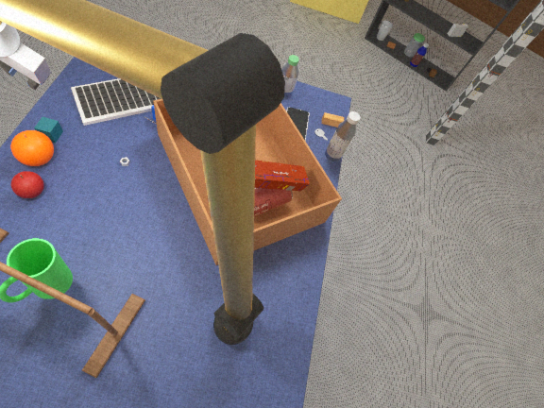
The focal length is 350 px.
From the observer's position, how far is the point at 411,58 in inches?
98.97

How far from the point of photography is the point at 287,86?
1.07 meters

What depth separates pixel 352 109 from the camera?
7.097 ft

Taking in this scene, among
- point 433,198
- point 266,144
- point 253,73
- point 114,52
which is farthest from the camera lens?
point 433,198

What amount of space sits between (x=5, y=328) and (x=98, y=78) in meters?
0.68

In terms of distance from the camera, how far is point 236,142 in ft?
0.88

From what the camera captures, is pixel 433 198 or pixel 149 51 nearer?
pixel 149 51

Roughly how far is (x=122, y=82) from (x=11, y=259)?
0.60 meters

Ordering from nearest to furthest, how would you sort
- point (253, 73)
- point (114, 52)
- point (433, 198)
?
point (253, 73), point (114, 52), point (433, 198)

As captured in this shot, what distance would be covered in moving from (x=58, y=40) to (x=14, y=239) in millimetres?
614

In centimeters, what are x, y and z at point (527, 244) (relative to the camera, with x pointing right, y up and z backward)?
(136.9, -21.6, -190.3)

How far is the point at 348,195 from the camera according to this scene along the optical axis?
6.016 ft

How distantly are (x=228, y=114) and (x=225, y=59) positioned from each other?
1.49 inches

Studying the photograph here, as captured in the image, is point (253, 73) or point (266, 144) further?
point (266, 144)

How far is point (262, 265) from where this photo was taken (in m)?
0.81

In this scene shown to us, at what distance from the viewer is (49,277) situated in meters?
0.57

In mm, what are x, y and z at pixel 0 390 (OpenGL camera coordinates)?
(-478, -329, -604)

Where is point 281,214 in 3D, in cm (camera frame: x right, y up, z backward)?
(2.5, -2.8, -88.6)

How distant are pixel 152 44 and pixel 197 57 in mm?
44

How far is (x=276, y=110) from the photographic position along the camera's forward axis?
93.9 centimetres

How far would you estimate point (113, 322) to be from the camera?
68.2 cm

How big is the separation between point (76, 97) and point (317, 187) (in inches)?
26.69
